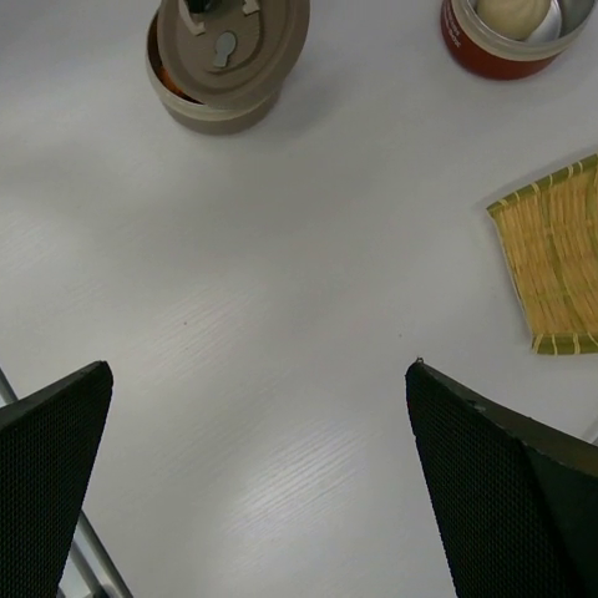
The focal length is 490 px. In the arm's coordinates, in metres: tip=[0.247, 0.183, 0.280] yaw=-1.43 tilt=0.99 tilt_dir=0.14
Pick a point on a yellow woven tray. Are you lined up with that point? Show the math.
Yellow woven tray: pixel (582, 231)
Going straight down, the gripper lands at: (258, 364)
Error right in the picture ≈ 0.273 m
Error up in the picture ≈ 0.111 m
Picture right, in the arm's axes = (cos(yaw), sin(yaw)) = (cos(-1.43), sin(-1.43)) = (0.140, -0.990)
Picture up, in the arm's axes = (-sin(yaw), cos(yaw)) = (0.990, 0.140)
Move = error right · picture right + error up · picture up = 0.273 · (0.140, -0.990) + 0.111 · (0.990, 0.140) = (0.148, -0.255) m
New position = tip + move = (0.247, 0.183) + (0.148, -0.255) = (0.395, -0.072) m
Length of the move = √(0.148² + (-0.255)²) = 0.295 m
Lined up (within 0.02 m)? 0.295 ≥ 0.02, so no
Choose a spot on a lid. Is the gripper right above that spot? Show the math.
Lid: pixel (231, 52)
Going straight down, the gripper lands at: (258, 364)
Error right in the picture ≈ -0.019 m
Error up in the picture ≈ 0.220 m
Picture right, in the arm's axes = (cos(yaw), sin(yaw)) = (cos(-1.43), sin(-1.43)) = (0.140, -0.990)
Picture up, in the arm's axes = (-sin(yaw), cos(yaw)) = (0.990, 0.140)
Move = error right · picture right + error up · picture up = -0.019 · (0.140, -0.990) + 0.220 · (0.990, 0.140) = (0.215, 0.050) m
New position = tip + move = (0.247, 0.183) + (0.215, 0.050) = (0.462, 0.233) m
Length of the move = √(0.215² + 0.050²) = 0.221 m
Lined up (within 0.02 m)? 0.221 ≥ 0.02, so no
